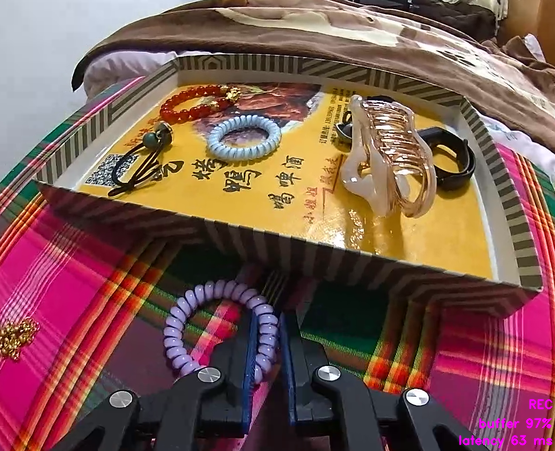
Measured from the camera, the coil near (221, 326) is 4.9 inches away.
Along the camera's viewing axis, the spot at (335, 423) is 2.4 inches out.
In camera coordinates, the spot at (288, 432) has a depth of 3.7 inches.
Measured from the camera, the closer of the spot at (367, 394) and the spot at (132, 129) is the spot at (367, 394).
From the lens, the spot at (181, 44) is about 20.3 inches away.
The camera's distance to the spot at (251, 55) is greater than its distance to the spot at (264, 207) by 4.1 inches.
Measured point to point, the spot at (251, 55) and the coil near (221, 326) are 10.8 inches apart.
